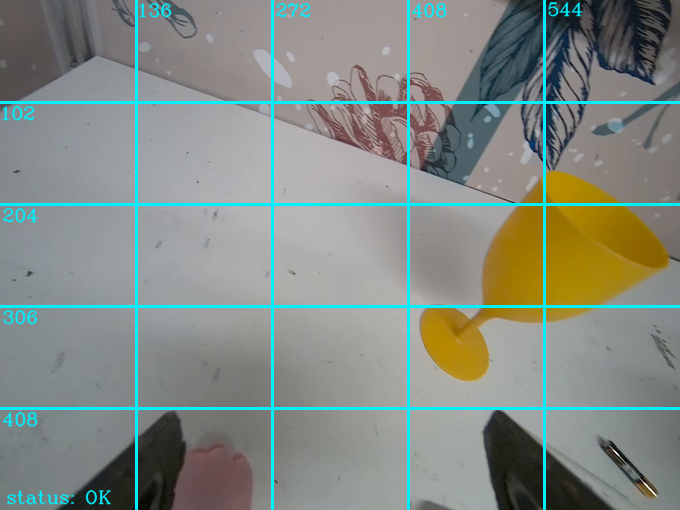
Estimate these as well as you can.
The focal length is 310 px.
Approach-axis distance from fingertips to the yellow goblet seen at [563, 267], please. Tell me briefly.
The yellow goblet seen at [563, 267]: 10.0 centimetres.
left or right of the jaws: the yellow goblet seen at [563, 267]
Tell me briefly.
Right, that's it.
